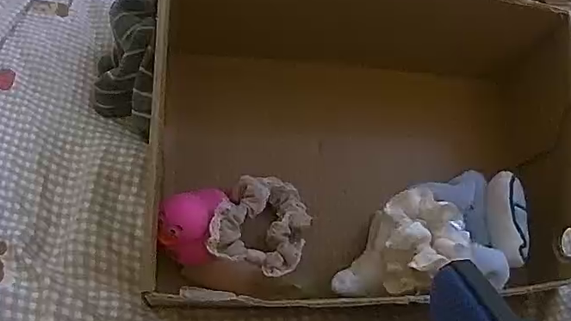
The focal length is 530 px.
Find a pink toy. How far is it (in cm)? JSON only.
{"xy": [183, 218], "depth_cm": 29.1}
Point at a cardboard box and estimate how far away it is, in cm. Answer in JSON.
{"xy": [351, 70], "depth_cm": 39.2}
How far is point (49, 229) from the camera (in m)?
0.33
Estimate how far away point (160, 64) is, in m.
0.26
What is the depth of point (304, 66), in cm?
38.9
